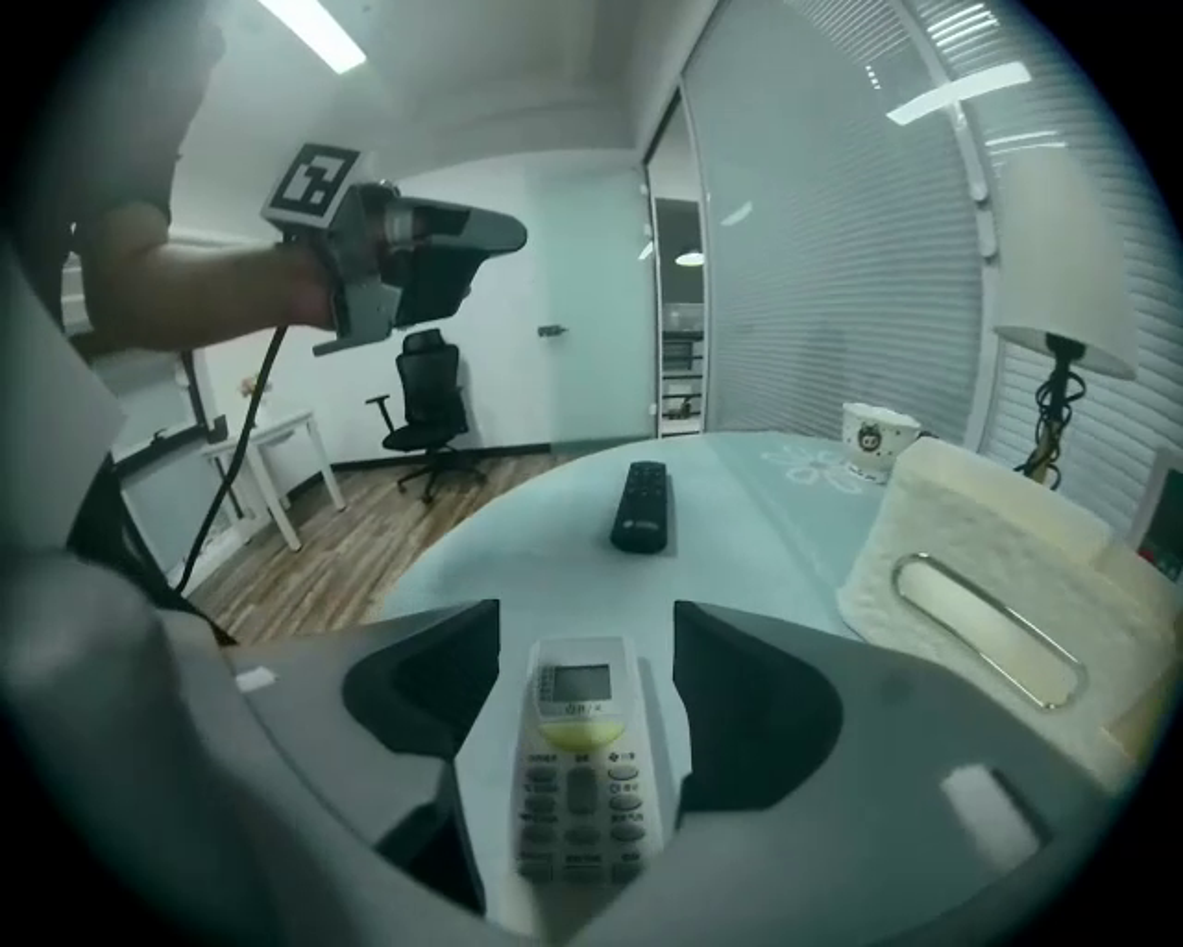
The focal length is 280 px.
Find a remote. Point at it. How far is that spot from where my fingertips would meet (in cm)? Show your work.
Where the fingertips would meet: at (572, 600), depth ≈ 10.7 cm
Remote: at (642, 518), depth ≈ 22.5 cm
Ahead = object depth - fingertip depth = 22.5 - 10.7 = 11.8 cm
Right of the fingertips ≈ 5.0 cm
Down from the fingertips ≈ -1.2 cm
Straight-line distance = √(ahead² + right² + down²) = √(11.8² + 5.0² + (-1.2)²) = 12.9 cm
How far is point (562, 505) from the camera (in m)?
0.287
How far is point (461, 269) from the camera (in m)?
0.189
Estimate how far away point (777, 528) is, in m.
0.222
